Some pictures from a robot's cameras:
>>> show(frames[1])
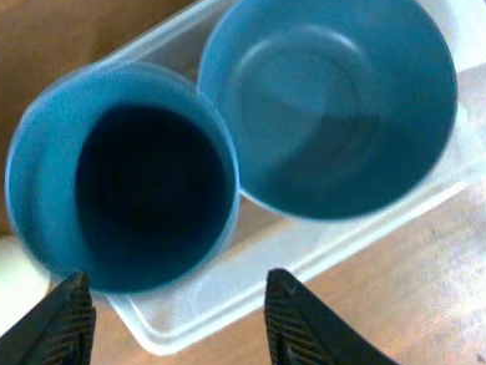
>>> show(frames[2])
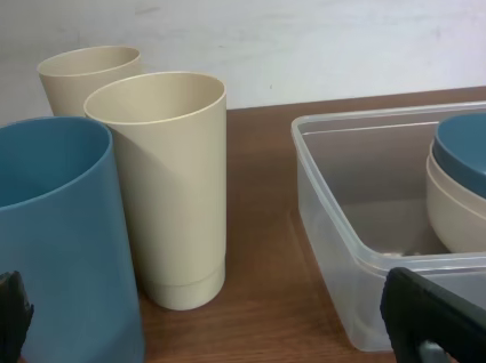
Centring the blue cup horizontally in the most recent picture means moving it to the right.
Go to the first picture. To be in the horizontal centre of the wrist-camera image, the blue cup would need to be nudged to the left.
